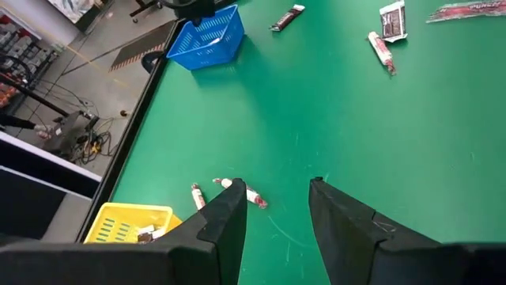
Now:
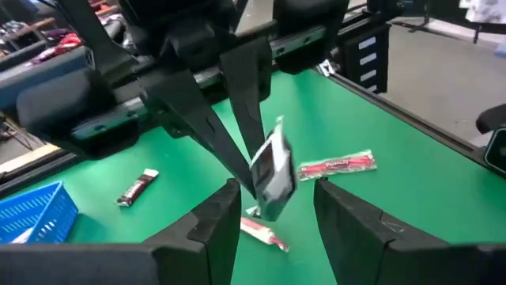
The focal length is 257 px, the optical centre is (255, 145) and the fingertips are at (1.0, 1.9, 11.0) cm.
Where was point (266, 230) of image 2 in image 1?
[388, 54]
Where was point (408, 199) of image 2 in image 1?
out of view
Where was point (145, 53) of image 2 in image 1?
out of view
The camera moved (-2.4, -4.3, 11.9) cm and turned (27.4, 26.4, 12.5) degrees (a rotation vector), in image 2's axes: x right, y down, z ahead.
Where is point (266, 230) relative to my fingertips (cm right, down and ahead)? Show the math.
Same point in image 1: (388, 54)
Lens distortion: small
Corrected for the turn = (388, 54) rotated by (-27.4, -26.4, -12.5) degrees = (248, 174)
Disparity in y = 174 - 230 = -56 px
Pixels from centre = 174 - 145 = 29 px
Depth = (focal length * move down - pixels from centre * move ahead) / disparity = (257 * (-4.3) - 29 * 11.9) / (-56) = (-1105.1 - 345.1) / (-56) = -1450.2 / (-56) = 25.9 cm
Right of the camera = (x - centre x) * depth / focal length = (266 - 255) * 25.9 / 257 = 1.1 cm
Down from the camera = (y - centre y) * depth / focal length = (230 - 145) * 25.9 / 257 = 8.6 cm
From the fingertips = (right, down, depth) - fingertips = (1.1, 8.6, 25.9) - (1.0, 1.9, 11.0) = (0.1, 6.7, 14.9) cm
Between the fingers? no
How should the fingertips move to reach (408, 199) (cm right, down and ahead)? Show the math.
Same point in image 1: out of view, so can't triangulate
Depth ~ 24.9 cm
Right of the camera ~ 15.0 cm
Down from the camera ~ 5.3 cm
From the fingertips = (right, down, depth) - fingertips = (15.0, 5.3, 24.9) - (1.0, 1.9, 11.0) = (14.0, 3.4, 13.9) cm
Between the fingers? no
